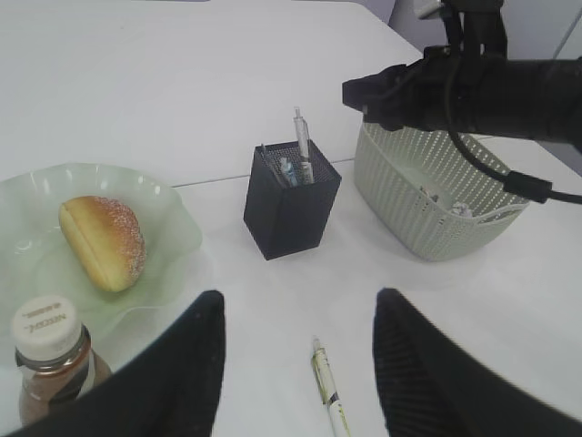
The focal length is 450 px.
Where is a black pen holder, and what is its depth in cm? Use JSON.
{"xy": [285, 216], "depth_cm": 46.4}
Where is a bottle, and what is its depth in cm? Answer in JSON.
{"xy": [57, 361], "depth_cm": 24.1}
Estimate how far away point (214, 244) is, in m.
0.510
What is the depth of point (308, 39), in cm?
98.5
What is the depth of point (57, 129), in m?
0.604
